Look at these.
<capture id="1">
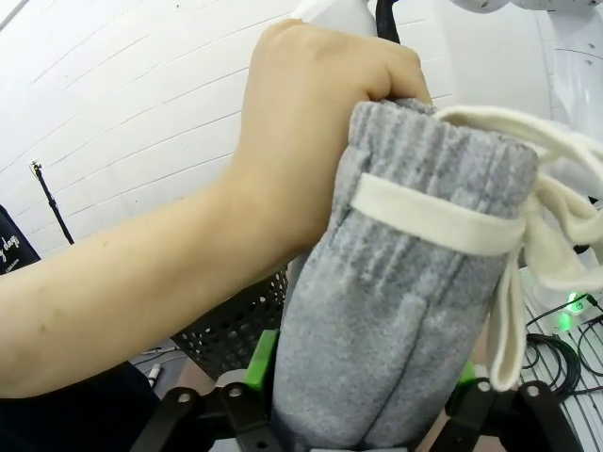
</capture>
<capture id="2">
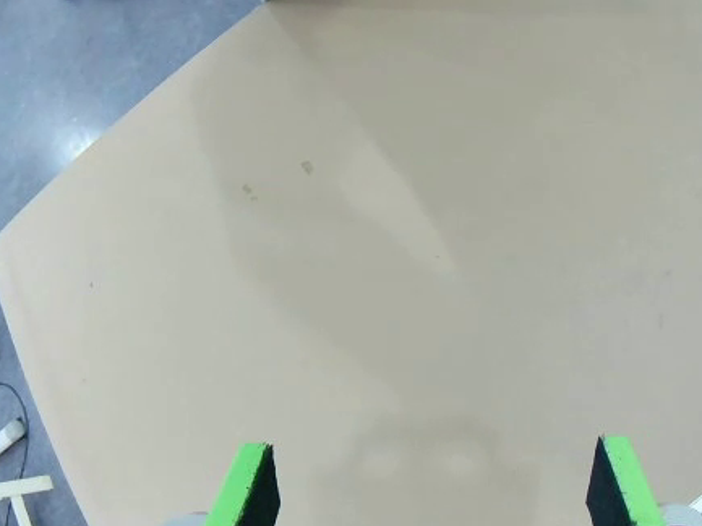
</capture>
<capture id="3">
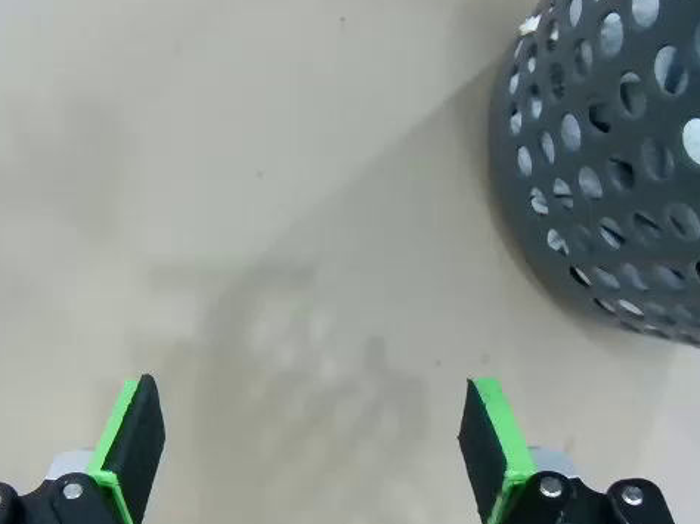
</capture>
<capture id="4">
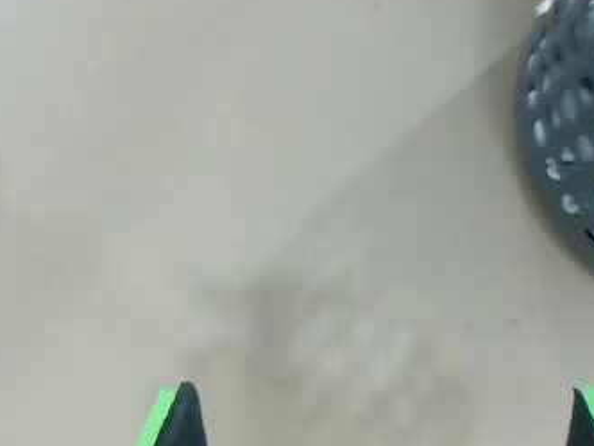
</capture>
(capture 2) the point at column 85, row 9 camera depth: 1.87 meters.
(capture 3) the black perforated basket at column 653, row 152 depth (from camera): 0.15 meters.
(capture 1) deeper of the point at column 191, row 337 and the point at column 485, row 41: The point at column 485, row 41.
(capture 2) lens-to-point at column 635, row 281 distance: 0.40 meters.
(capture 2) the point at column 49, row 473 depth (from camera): 1.54 meters.
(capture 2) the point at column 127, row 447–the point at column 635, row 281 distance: 0.46 meters.
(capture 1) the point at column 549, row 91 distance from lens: 1.31 meters.
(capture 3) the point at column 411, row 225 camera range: 0.26 meters.
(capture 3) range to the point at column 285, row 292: 0.24 meters.
